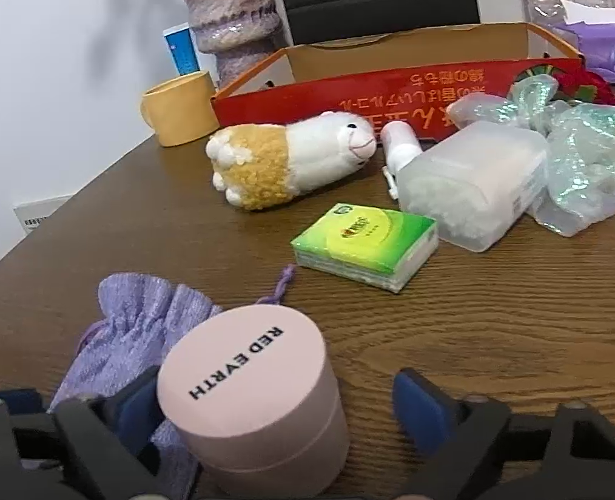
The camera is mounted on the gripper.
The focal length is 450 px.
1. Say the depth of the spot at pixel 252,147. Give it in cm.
30.4
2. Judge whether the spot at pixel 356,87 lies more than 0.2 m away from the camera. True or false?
True
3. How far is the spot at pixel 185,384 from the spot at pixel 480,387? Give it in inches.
4.4
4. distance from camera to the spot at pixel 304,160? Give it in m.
0.313
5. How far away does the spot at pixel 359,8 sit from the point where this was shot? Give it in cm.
52.0
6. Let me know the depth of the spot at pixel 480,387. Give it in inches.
6.5
